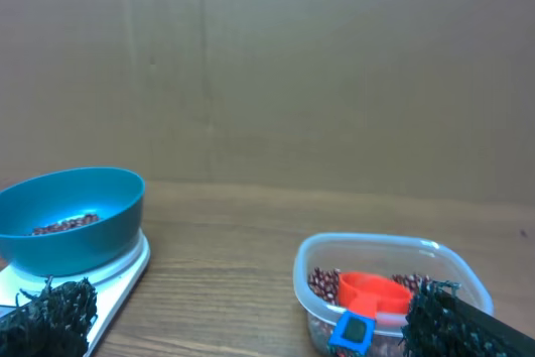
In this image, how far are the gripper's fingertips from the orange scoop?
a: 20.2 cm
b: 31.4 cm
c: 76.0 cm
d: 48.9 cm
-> a
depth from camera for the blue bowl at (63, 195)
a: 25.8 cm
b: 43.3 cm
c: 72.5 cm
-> b
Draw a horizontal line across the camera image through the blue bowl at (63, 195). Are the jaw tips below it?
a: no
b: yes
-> b
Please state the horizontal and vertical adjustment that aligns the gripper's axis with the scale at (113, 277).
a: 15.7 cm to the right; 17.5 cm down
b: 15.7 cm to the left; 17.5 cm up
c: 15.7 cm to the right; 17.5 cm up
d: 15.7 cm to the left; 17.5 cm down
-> d
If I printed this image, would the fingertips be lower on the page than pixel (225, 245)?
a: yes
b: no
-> a
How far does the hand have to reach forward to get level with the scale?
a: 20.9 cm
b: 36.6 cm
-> a
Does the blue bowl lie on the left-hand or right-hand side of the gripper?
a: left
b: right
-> a
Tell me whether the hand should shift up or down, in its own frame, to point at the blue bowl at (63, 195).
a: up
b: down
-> b
